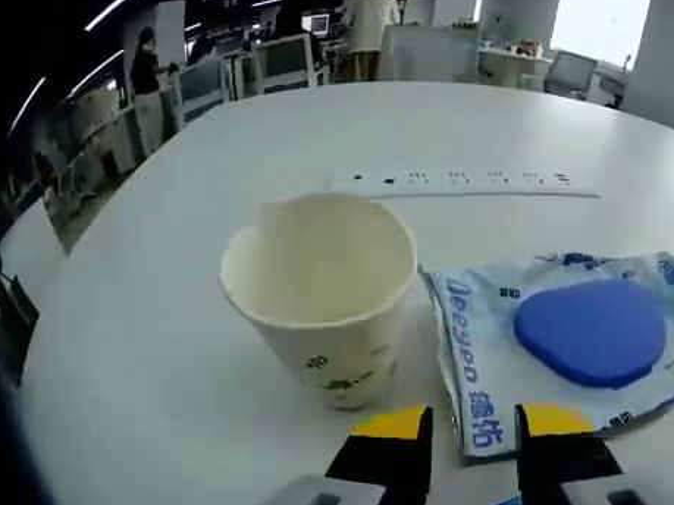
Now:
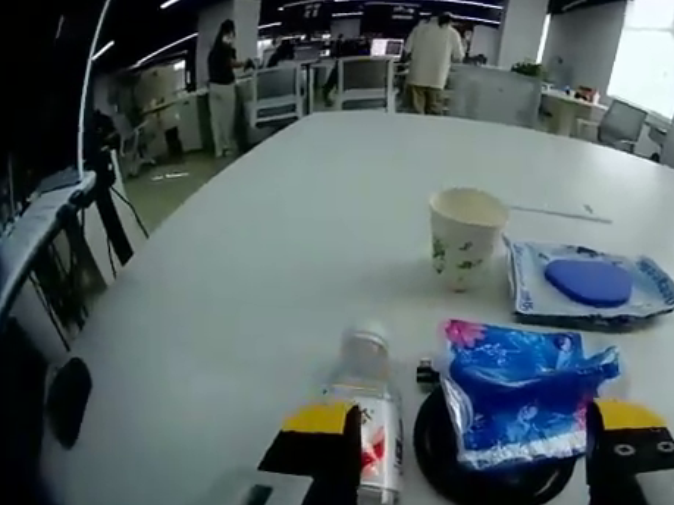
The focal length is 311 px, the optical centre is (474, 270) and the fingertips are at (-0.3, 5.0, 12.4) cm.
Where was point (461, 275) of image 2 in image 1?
[341, 393]
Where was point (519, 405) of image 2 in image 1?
out of view
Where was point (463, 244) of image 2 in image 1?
[310, 360]
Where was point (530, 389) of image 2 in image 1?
out of view
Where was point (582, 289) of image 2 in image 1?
[585, 358]
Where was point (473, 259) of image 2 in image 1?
[345, 372]
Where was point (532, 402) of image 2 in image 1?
out of view
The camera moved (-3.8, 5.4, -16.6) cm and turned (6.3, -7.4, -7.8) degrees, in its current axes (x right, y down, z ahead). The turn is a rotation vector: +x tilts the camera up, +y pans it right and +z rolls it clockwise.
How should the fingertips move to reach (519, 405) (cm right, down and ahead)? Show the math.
Match in image 1: out of view, so can't triangulate
Depth by eye ≈ 17.9 cm
Right of the camera ≈ 2.8 cm
Down from the camera ≈ 8.4 cm
From the fingertips = (right, down, depth) - fingertips = (2.8, 8.4, 17.9) - (-0.3, 5.0, 12.4) = (3.1, 3.4, 5.5) cm
If I closed now, would that point be between the fingertips? no
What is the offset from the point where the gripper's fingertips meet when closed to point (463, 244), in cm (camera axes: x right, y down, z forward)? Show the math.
Match in image 1: (310, 360)
Lens distortion: noticeable, but triangulation still works here
Corrected for the turn = (310, 360) rotated by (-6.3, 7.4, 7.8) degrees = (341, 371)
Shift in y = 371 - 244 = 127 px
Pixels from centre = 371 - 270 = 101 px
Depth = (focal length * move down - pixels from centre * move ahead) / shift = (311 * 5.4 - 101 * (-16.6)) / 127 = (1679.4 - (-1676.6)) / 127 = 3356 / 127 = 26.4 cm
Right of the camera = (x - centre x) * depth / focal length = (463 - 474) * 26.4 / 311 = -0.9 cm
Down from the camera = (y - centre y) * depth / focal length = (244 - 270) * 26.4 / 311 = -2.2 cm
From the fingertips = (right, down, depth) - fingertips = (-0.9, -2.2, 26.4) - (-0.3, 5.0, 12.4) = (-0.6, -7.2, 14.0) cm
If I closed now, would that point be between the fingertips? no
